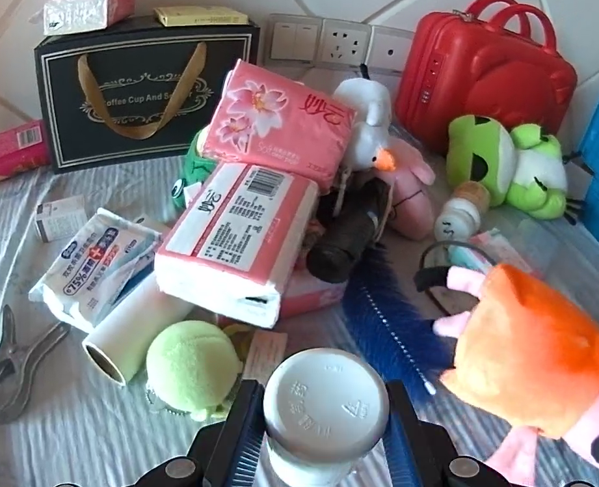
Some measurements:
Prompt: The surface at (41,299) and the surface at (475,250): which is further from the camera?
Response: surface at (475,250)

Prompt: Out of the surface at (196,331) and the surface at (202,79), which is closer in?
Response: surface at (196,331)

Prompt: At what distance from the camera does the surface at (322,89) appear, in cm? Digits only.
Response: 64.7

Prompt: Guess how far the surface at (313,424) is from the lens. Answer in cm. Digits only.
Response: 9.3

